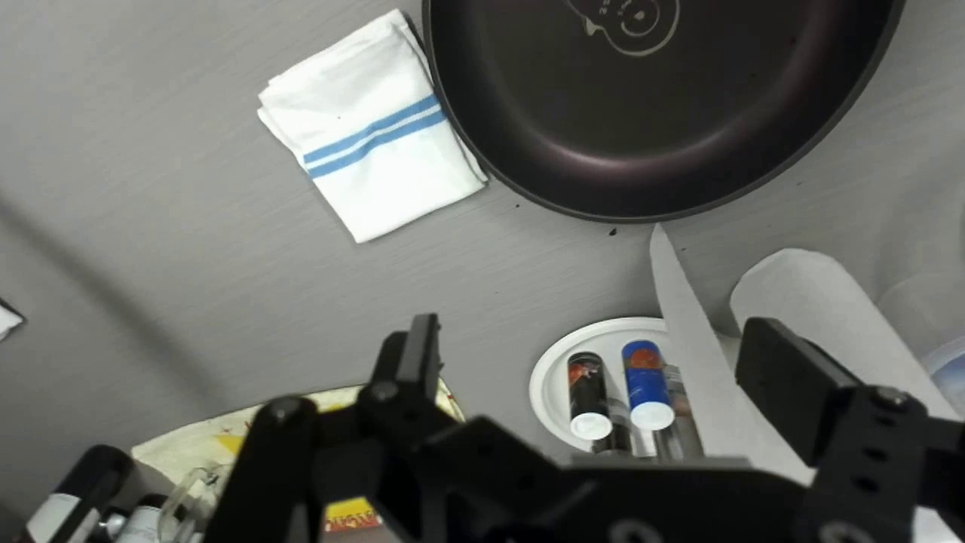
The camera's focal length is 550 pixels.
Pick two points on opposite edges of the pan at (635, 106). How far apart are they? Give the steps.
Actual span: about 28.4 cm
Edges: (444, 110), (846, 110)
Span in pixels = 846 - 444 = 402 px
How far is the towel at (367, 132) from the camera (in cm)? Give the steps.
Actual span: about 16.2 cm
Edges: (322, 51), (415, 218)
Span in pixels = sqrt((415 - 322)^2 + (218 - 51)^2) = 191 px
Distance from the camera = focal length * actual span / span in pixels = 550 * 16.2 / 191 = 46.6 cm
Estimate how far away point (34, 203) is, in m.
0.580
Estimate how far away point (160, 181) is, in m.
0.547
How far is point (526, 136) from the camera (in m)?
0.471
